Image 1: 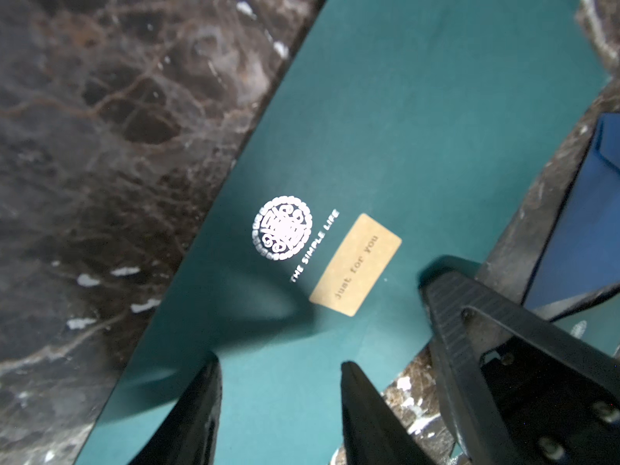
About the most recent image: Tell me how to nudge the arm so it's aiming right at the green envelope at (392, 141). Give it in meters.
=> Right by 0.039 m and up by 0.072 m
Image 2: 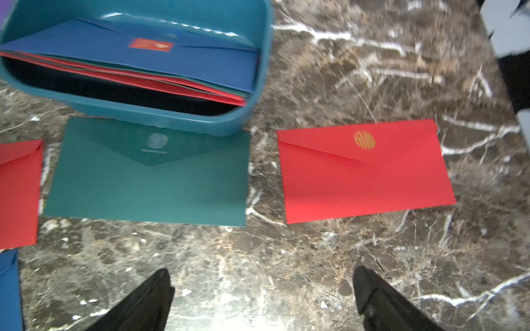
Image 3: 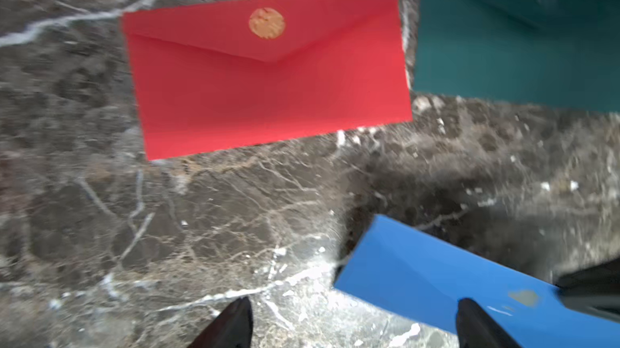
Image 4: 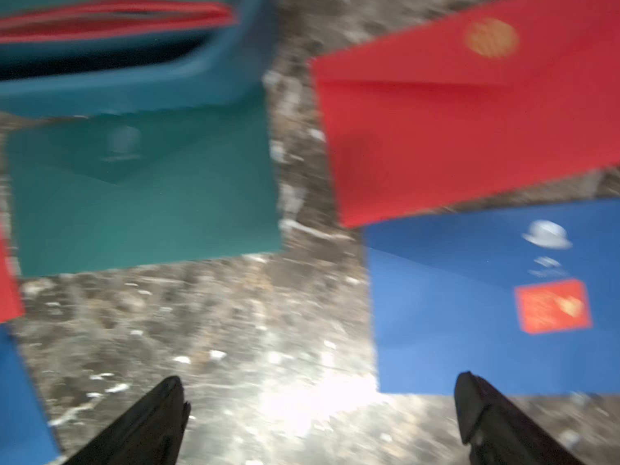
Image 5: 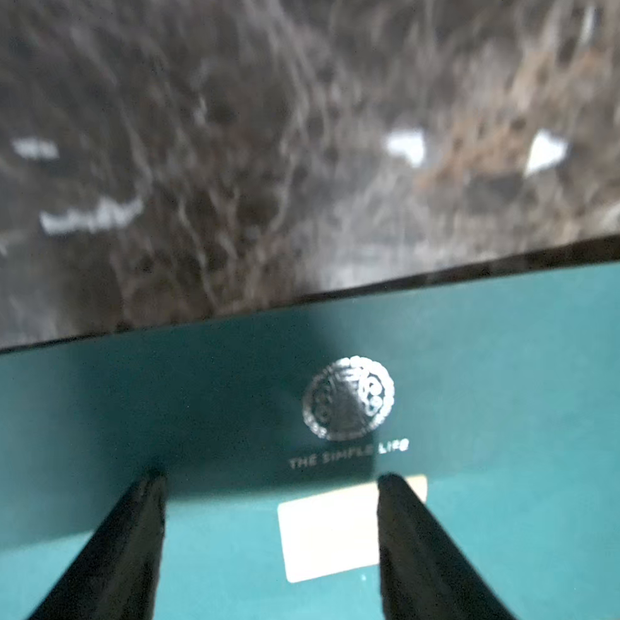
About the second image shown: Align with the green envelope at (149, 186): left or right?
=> Left
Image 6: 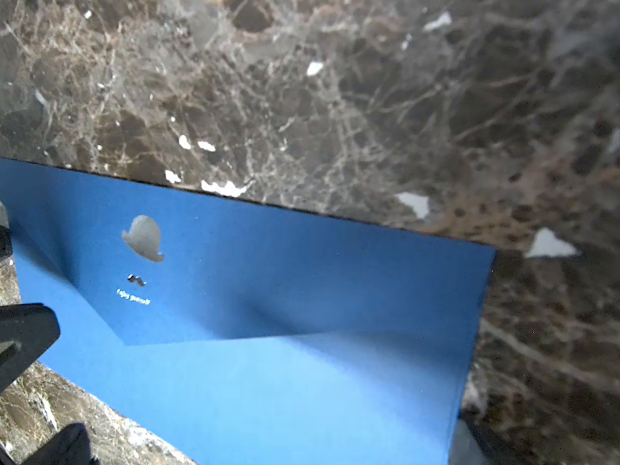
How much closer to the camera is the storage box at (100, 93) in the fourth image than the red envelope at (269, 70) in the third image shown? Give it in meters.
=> 0.071 m
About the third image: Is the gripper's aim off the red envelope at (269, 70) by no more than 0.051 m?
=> No
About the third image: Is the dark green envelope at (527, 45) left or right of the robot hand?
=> Right
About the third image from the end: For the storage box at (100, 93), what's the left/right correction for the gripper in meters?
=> Left by 0.123 m
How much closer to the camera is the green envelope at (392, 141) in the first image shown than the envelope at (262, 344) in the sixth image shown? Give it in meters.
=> 0.036 m
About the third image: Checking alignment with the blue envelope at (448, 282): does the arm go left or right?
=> Right
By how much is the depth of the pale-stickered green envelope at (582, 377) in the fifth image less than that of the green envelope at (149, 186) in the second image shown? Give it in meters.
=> 0.117 m
